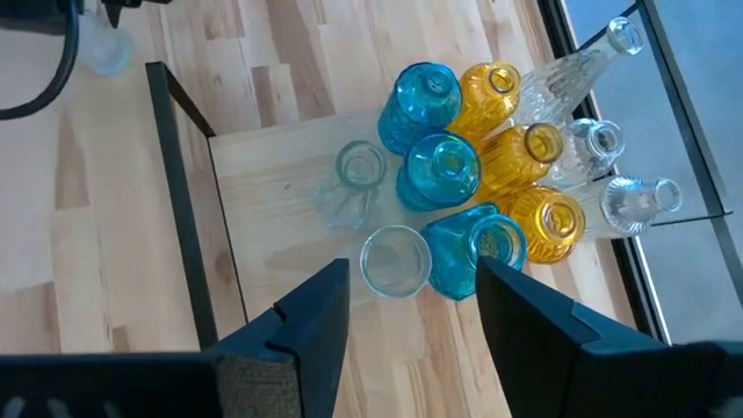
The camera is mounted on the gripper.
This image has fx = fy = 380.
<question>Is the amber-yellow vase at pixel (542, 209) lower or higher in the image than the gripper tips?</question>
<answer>higher</answer>
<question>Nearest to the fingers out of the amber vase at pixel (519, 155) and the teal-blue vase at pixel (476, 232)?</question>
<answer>teal-blue vase</answer>
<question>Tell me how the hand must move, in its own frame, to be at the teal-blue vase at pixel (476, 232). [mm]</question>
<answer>right: 60, down: 56, forward: 153</answer>
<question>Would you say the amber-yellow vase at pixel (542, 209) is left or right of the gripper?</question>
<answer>right</answer>
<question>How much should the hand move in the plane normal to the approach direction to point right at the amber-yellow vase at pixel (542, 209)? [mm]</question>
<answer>right: 128, down: 57</answer>
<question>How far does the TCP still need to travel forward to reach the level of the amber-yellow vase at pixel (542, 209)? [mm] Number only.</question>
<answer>204</answer>
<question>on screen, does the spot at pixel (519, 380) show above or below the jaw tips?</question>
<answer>below</answer>
